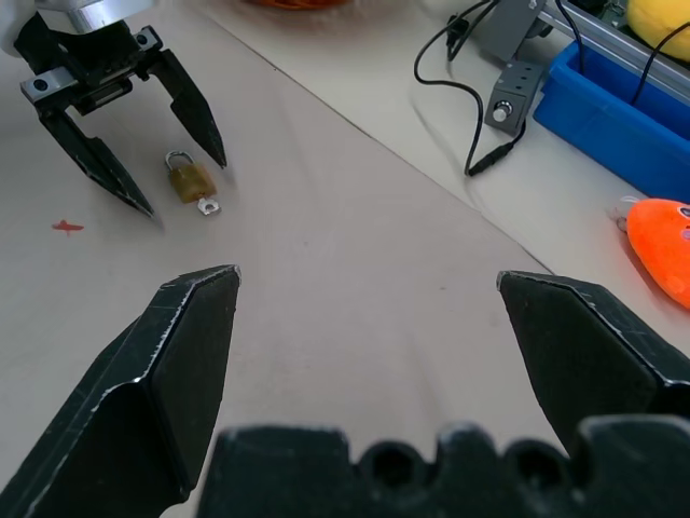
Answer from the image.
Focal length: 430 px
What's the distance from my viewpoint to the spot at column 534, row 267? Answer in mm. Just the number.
328
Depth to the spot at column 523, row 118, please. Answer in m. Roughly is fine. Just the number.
0.40
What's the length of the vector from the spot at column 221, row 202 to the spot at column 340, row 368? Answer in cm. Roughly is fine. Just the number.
14
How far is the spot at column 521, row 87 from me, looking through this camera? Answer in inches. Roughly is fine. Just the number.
15
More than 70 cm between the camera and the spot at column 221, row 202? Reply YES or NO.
NO
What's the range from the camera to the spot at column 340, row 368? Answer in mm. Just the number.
245
